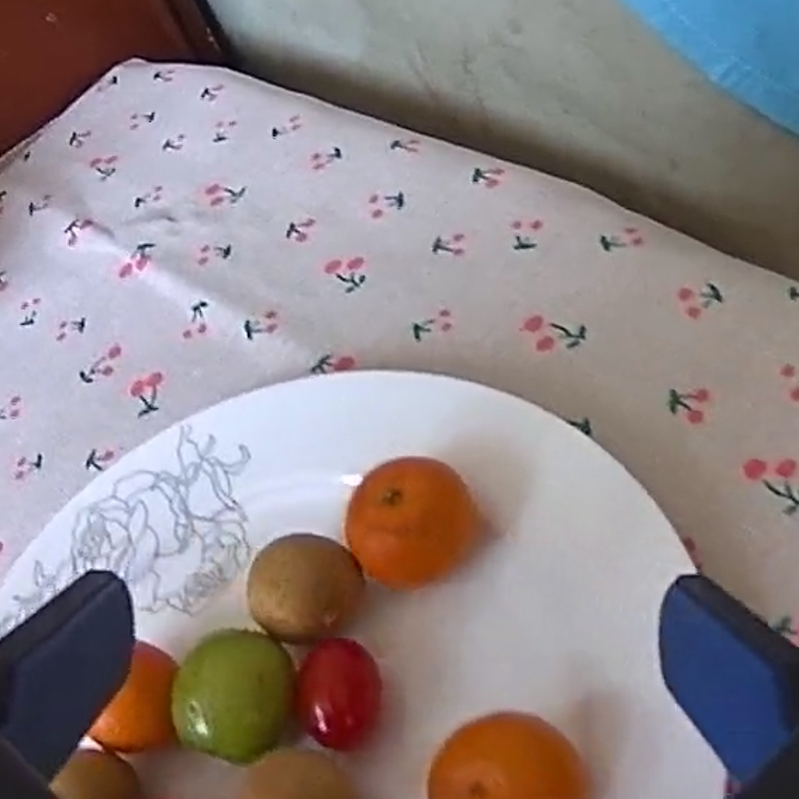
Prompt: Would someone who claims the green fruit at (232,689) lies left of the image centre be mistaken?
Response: no

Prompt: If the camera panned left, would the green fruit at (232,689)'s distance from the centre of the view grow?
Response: no

